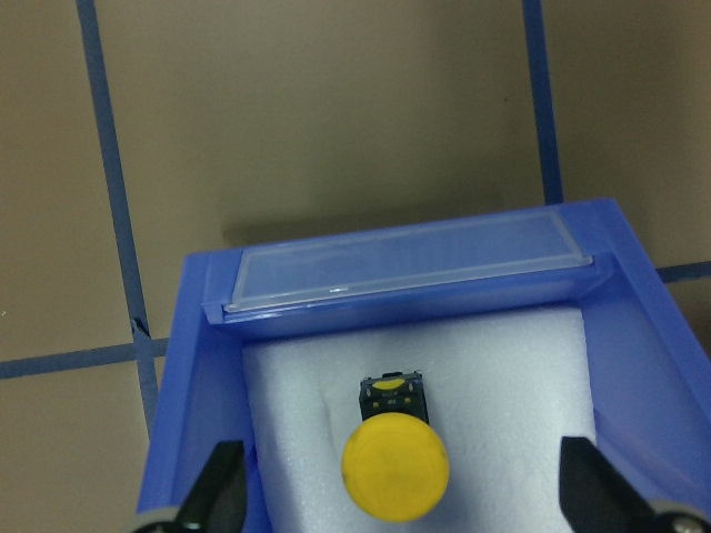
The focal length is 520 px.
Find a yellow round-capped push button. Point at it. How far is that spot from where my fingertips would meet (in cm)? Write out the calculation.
Where the fingertips would meet: at (398, 453), depth ≈ 16.0 cm
Yellow round-capped push button: at (393, 463), depth ≈ 17.9 cm
Ahead = object depth − fingertip depth = 17.9 − 16.0 = 1.9 cm
Right of the fingertips ≈ 0.0 cm
Down from the fingertips ≈ 1.0 cm
Straight-line distance = √(ahead² + right² + down²) = √(1.9² + 0.0² + 1.0²) = 2.1 cm
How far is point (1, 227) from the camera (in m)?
0.29
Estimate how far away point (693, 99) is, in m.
0.28
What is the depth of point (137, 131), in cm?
28.2
